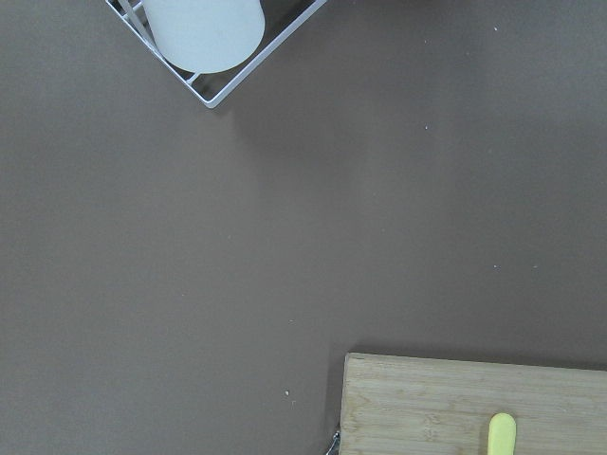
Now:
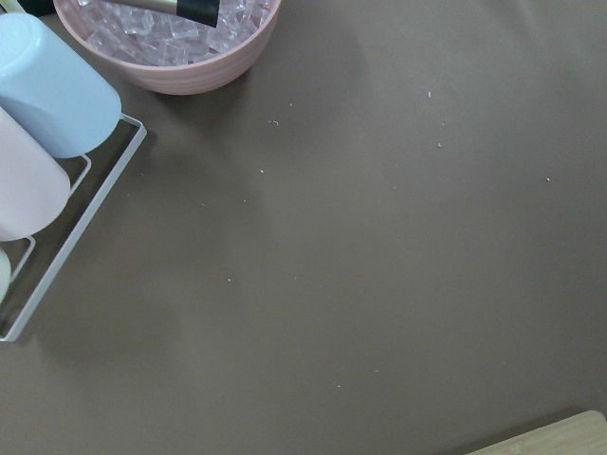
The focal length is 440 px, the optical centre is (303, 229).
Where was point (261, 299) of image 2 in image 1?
[451, 158]
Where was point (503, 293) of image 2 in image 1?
out of view
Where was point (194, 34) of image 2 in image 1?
out of view
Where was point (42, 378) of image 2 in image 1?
[228, 153]
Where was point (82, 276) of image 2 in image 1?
[288, 70]
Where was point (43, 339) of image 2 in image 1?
[237, 117]
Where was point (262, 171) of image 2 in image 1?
[495, 28]
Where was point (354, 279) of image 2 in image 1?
[548, 173]
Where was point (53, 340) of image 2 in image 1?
[246, 122]
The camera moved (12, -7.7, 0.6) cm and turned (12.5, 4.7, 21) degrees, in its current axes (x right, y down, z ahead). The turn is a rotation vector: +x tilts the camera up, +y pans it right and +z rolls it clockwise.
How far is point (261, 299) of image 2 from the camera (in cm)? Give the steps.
Same point in image 1: (451, 158)
Lens distortion: small
Without the rotation = (451, 158) rotated by (-12.5, -4.7, -21) degrees = (393, 213)
Shift in x = 393 − 261 = 132 px
Pixels from centre = 393 − 303 = 90 px
Depth = (focal length × move right − pixels from centre × move ahead) ÷ shift = (440 × 12 − 90 × 0.6) ÷ 132 = (5280 − 54) ÷ 132 = 5226 ÷ 132 = 39.6 cm
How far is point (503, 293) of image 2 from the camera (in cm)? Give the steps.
Same point in image 1: out of view, so can't triangulate
Estimated depth ≈ 40.9 cm
